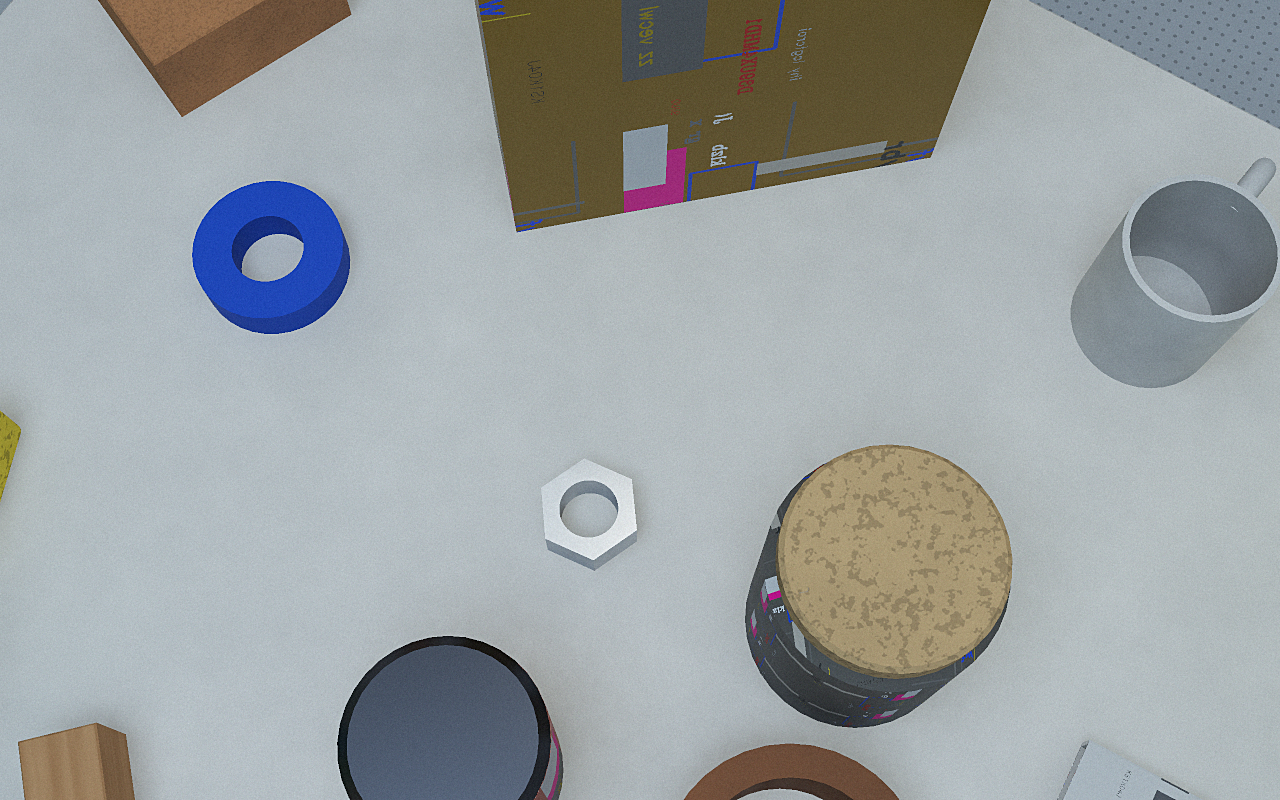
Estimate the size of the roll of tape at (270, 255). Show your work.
True size ≈ 7.0 cm
Endpoints: (234, 191), (309, 323)
Apparent size = sqrt((309 - 234)^2 + (323 - 191)^2) = 152 px
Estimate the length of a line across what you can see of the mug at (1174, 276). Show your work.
True size ≈ 10.4 cm
Endpoints: (1090, 361), (1267, 184)
Apparent size = sqrt((1267 - 1090)^2 + (361 - 184)^2) = 250 px
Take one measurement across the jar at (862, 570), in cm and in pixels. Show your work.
True size ≈ 8.7 cm
Endpoints: (795, 487), (951, 679)
Apparent size = sqrt((951 - 795)^2 + (679 - 487)^2) = 247 px
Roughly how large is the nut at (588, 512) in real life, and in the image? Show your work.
True size ≈ 4.7 cm
Endpoints: (584, 459), (594, 570)
Apparent size = sqrt((594 - 584)^2 + (570 - 459)^2) = 111 px
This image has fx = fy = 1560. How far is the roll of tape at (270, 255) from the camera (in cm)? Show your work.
Distance = focal length * true size / apparent size = 1560 * 7.0 / 152 = 71.8 cm
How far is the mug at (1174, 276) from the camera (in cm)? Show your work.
Distance = focal length * true size / apparent size = 1560 * 10.4 / 250 = 64.9 cm
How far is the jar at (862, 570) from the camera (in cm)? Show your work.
Distance = focal length * true size / apparent size = 1560 * 8.7 / 247 = 54.9 cm
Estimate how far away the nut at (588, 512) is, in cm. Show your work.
Distance = focal length * true size / apparent size = 1560 * 4.7 / 111 = 66.1 cm
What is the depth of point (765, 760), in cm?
59.6
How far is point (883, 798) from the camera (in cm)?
59.2
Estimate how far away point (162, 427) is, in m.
0.689
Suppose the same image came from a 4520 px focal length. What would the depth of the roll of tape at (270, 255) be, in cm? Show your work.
Distance = focal length * true size / apparent size = 4520 * 7.0 / 152 = 208.2 cm
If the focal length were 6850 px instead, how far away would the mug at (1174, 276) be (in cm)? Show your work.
Distance = focal length * true size / apparent size = 6850 * 10.4 / 250 = 285.0 cm
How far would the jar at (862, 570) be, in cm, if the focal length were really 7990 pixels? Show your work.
Distance = focal length * true size / apparent size = 7990 * 8.7 / 247 = 281.4 cm
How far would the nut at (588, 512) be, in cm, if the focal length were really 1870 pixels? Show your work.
Distance = focal length * true size / apparent size = 1870 * 4.7 / 111 = 79.2 cm
